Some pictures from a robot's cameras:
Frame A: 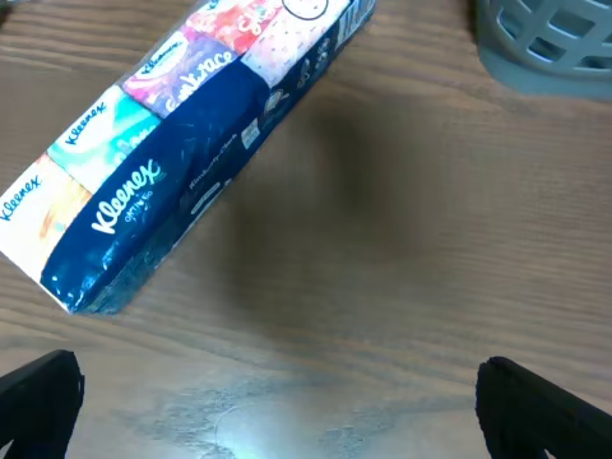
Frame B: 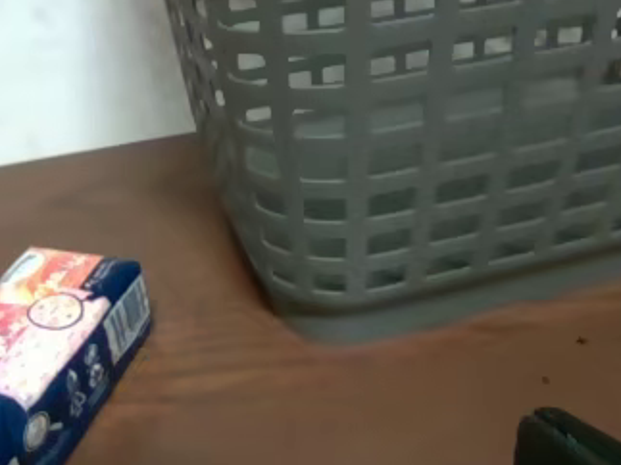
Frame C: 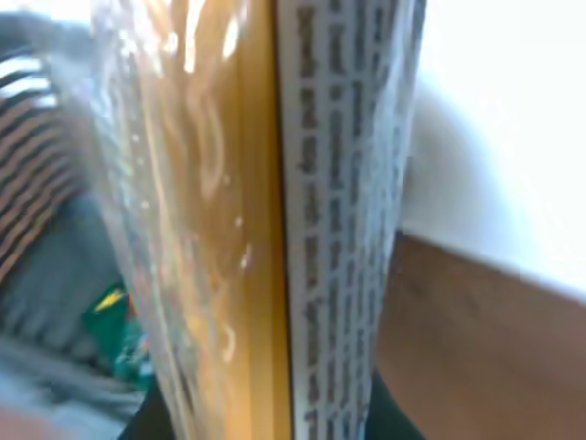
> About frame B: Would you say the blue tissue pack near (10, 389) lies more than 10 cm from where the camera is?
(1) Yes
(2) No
(1) Yes
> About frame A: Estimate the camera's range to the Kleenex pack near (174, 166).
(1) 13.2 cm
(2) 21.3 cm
(2) 21.3 cm
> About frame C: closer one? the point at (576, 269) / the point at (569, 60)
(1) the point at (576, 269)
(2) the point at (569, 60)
(2) the point at (569, 60)
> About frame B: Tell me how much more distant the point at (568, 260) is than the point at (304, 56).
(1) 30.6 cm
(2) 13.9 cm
(2) 13.9 cm
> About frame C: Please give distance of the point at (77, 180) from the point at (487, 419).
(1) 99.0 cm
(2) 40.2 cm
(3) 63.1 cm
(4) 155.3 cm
(3) 63.1 cm
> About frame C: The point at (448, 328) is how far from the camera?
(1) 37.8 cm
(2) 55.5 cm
(2) 55.5 cm
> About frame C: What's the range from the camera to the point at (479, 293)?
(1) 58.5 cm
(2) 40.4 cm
(1) 58.5 cm
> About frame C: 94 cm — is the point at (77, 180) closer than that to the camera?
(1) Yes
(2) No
(1) Yes
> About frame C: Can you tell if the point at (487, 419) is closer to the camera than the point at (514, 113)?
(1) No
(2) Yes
(1) No
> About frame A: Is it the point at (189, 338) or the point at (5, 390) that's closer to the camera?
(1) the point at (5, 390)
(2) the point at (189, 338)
(1) the point at (5, 390)
